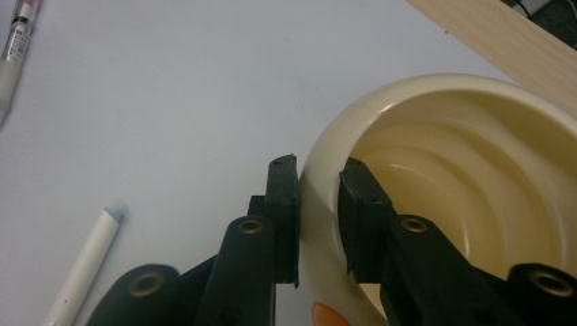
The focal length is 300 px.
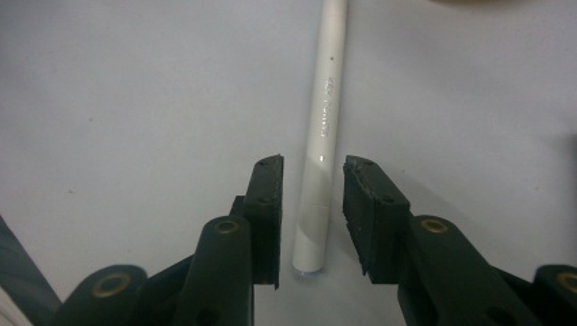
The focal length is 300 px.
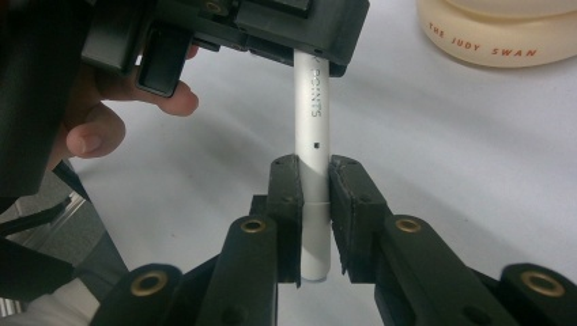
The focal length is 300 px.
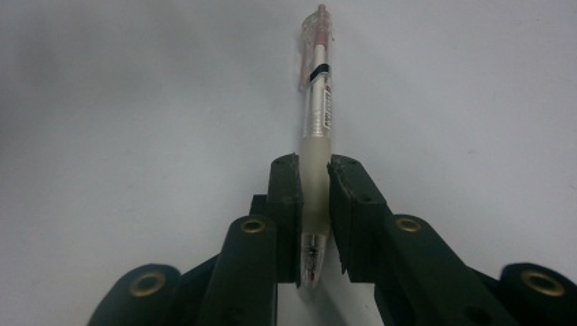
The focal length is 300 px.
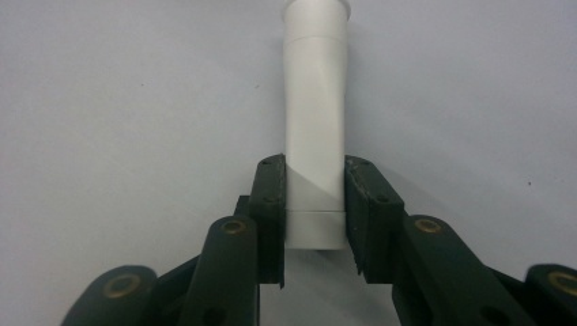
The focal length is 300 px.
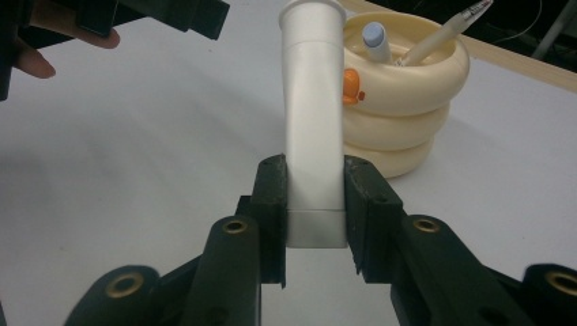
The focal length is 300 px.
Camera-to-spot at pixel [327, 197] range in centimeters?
Depth: 8.5 cm.
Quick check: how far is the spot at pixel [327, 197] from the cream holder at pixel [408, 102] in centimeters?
~11.8 cm
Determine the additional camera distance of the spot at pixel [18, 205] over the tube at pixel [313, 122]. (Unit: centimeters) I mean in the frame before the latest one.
My estimate is 3.9 cm.
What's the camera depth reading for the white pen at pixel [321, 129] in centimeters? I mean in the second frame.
Close to 13.6 cm.
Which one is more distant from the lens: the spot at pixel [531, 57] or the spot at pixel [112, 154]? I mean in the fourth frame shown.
My answer is the spot at pixel [531, 57].
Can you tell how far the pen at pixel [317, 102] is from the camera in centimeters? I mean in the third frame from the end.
Close to 11.0 cm.
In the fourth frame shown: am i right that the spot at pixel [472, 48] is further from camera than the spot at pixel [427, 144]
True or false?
True.
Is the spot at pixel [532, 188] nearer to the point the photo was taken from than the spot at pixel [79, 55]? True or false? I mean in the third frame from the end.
True.
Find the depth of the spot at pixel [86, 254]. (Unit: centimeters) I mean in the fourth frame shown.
I'd say 10.1 cm.
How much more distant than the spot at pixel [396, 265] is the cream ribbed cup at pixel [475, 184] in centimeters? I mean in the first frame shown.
The cream ribbed cup at pixel [475, 184] is farther by 7.1 cm.
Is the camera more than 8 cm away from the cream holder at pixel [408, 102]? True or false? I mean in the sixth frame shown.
True.
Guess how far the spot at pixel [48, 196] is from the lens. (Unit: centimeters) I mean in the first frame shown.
The camera is 18.8 cm from the spot at pixel [48, 196].
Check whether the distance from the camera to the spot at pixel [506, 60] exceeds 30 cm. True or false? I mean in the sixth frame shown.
True.
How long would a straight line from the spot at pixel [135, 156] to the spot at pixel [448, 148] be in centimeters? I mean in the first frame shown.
Around 18.6 cm.
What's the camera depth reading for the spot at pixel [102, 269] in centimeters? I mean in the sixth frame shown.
The spot at pixel [102, 269] sits about 19.2 cm away.
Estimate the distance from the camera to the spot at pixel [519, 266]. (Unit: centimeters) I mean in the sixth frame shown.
It's roughly 19.1 cm from the lens.
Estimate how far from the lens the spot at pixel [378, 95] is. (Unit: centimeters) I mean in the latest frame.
About 17.4 cm from the camera.
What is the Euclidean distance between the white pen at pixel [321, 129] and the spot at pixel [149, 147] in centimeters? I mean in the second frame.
Close to 9.2 cm.
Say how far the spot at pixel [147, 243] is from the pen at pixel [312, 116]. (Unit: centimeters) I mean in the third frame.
Approximately 16.3 cm.
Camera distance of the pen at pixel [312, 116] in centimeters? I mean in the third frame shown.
Its depth is about 9.3 cm.
